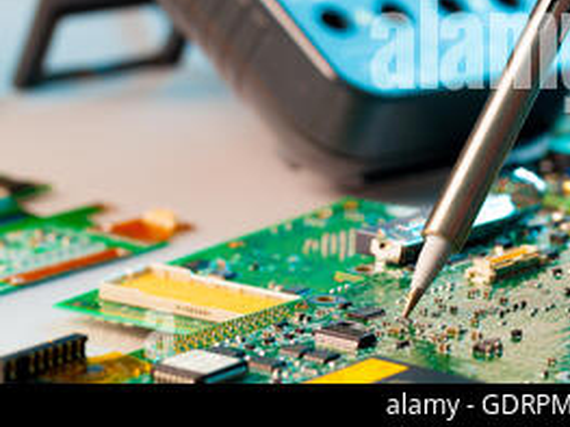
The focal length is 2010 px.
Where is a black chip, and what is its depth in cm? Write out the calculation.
Pixel: (343, 337)
Edges: (315, 337), (373, 337)
Apparent span = 373 − 315 = 58 px
True span ≈ 1.0 cm
Depth = focal length × true span ÷ apparent span = 2010 × 1.0 ÷ 58 = 34.7 cm
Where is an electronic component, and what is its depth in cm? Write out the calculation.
Pixel: (189, 293)
Edges: (100, 287), (298, 300)
Apparent span = √((298 − 100)² + (300 − 287)²) = 198 px
True span ≈ 3.9 cm
Depth = focal length × true span ÷ apparent span = 2010 × 3.9 ÷ 198 = 39.6 cm
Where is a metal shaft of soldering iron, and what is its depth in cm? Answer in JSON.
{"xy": [495, 135], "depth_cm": 34.7}
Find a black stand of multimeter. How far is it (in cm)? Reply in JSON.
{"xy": [79, 3], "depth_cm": 61.9}
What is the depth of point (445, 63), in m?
0.49
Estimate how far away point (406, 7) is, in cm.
50.3
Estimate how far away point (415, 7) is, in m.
0.51
